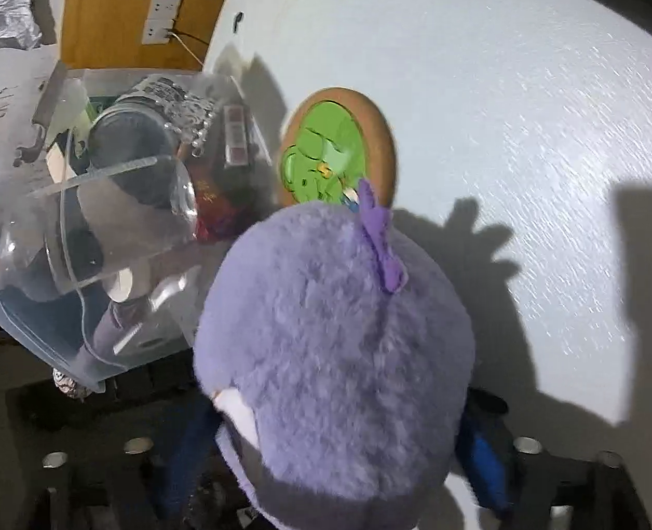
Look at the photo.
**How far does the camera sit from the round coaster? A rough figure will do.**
158mm.

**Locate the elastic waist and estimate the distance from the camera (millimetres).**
Not found.

